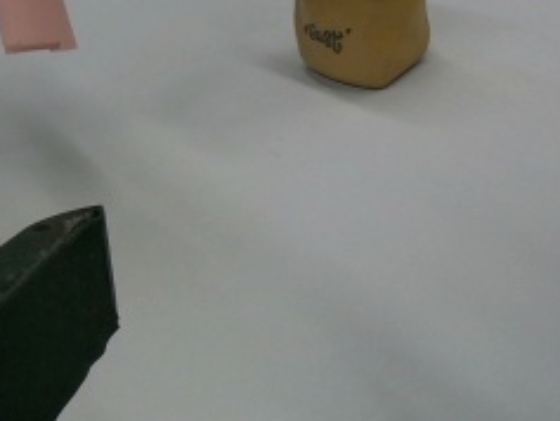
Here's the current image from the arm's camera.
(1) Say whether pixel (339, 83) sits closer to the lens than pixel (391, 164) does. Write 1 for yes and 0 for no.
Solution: 0
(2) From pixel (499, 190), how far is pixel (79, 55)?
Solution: 35.2 cm
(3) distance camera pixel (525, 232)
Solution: 20.7 cm
